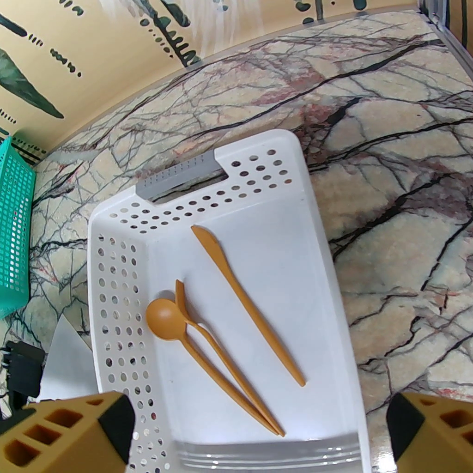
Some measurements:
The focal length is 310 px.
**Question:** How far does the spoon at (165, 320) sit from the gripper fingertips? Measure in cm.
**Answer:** 22.7

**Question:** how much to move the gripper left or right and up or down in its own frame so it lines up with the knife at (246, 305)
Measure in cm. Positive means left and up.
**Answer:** (+1.7, -9.3)

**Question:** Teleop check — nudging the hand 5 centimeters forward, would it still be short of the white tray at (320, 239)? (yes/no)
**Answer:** yes

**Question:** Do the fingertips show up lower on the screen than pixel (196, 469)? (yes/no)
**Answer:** no

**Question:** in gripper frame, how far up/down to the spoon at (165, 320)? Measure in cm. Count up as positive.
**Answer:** -12.1

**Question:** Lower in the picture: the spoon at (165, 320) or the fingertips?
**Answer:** the fingertips

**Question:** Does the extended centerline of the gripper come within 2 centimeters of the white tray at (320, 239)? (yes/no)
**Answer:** no

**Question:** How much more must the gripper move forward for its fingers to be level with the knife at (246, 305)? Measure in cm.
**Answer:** 15.9

